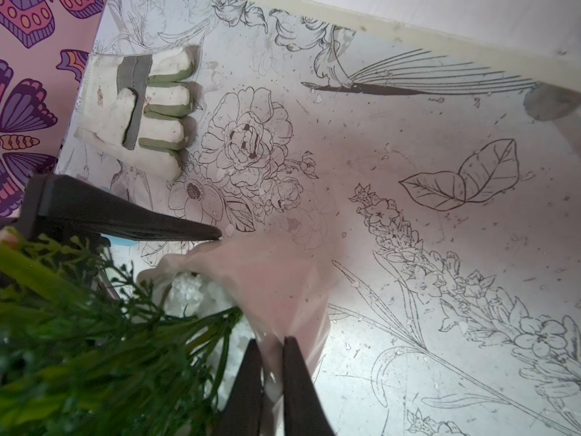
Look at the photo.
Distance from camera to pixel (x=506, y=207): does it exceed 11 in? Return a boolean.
False

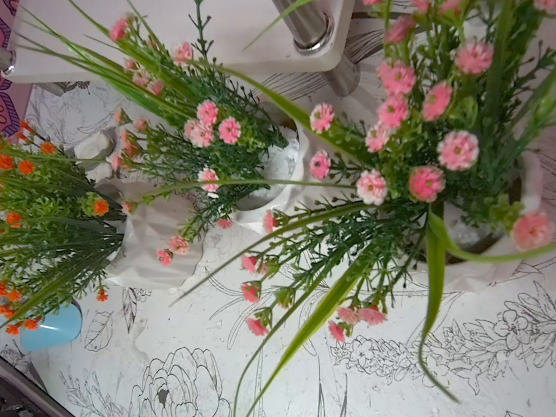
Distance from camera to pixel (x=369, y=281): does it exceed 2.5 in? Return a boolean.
True

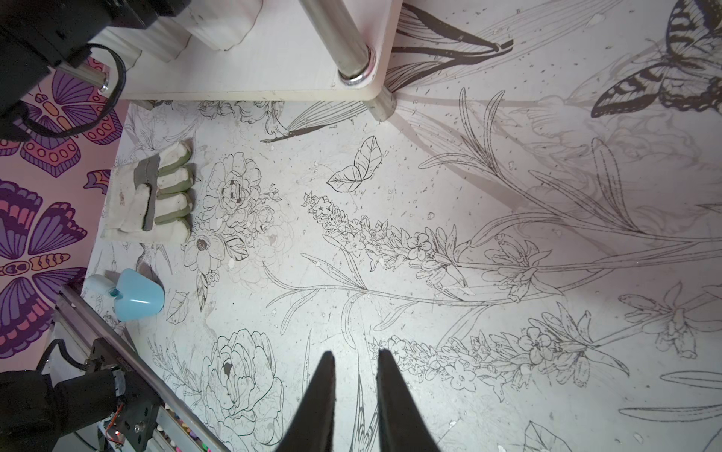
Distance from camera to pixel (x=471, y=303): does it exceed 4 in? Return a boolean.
True

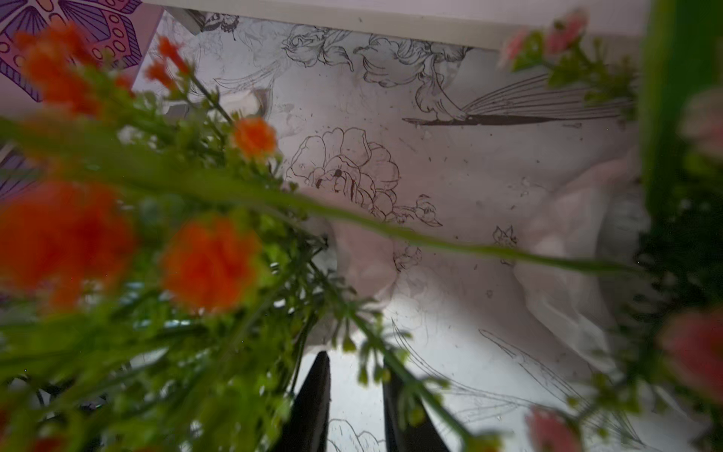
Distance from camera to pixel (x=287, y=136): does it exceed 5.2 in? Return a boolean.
True

